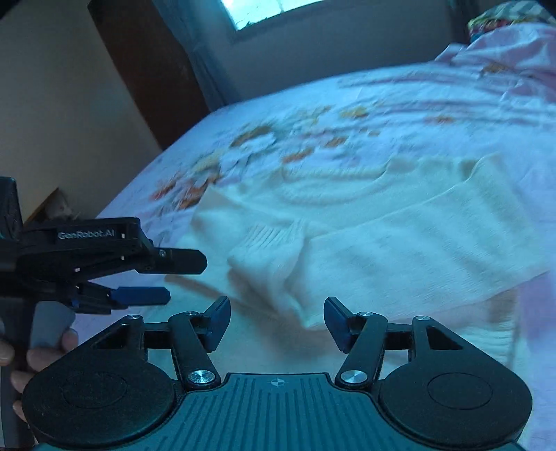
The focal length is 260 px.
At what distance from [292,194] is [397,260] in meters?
0.17

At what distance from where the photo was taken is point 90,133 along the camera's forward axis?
1806 millimetres

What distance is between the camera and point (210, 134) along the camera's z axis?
34.68 inches

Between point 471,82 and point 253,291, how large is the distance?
2.428ft

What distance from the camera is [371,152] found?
0.35 metres

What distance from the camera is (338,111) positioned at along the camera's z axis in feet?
1.76

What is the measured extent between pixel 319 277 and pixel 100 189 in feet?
8.23

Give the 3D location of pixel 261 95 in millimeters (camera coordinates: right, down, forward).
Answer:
(-131, -1108, 1777)

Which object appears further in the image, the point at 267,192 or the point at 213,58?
the point at 213,58

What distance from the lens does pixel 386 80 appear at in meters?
0.64

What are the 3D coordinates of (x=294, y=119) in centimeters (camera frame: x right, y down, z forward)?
(4.1, -30.2, 60.1)

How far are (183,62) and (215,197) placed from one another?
2044 millimetres

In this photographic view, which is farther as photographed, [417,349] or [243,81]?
[243,81]

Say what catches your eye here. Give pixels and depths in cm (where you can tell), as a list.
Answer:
- bedspread (347, 103): 56.0 cm
- window (263, 10)
- dark wooden door (146, 69): 181.4 cm
- ribbed sleeve cuff (271, 239)
- sweater (382, 236): 22.4 cm

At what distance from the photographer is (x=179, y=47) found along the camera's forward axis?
1576 millimetres

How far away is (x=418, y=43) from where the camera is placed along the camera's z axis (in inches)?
44.00

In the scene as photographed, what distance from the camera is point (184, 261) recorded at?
16.1 cm

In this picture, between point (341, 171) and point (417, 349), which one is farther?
point (341, 171)
